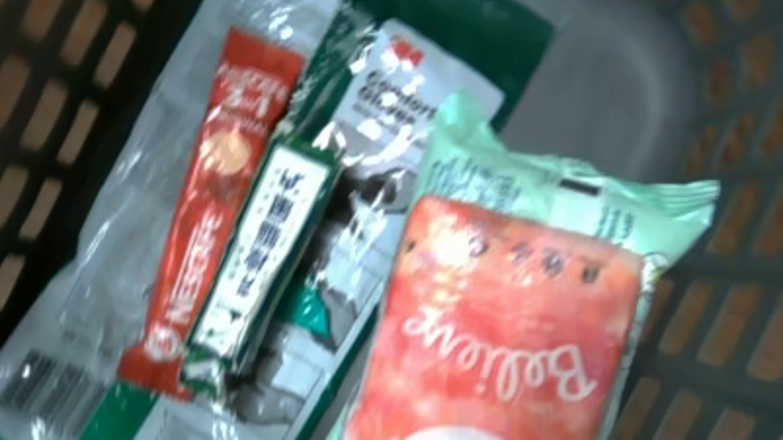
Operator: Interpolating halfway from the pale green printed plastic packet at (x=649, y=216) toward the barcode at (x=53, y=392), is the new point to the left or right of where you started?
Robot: left
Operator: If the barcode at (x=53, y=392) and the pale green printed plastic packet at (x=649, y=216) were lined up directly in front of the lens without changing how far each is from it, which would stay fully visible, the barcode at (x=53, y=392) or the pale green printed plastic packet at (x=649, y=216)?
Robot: the pale green printed plastic packet
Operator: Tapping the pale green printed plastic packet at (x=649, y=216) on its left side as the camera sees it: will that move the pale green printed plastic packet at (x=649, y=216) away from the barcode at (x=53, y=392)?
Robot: yes
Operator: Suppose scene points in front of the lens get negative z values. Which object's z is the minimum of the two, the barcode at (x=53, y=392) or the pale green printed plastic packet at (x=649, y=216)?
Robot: the barcode
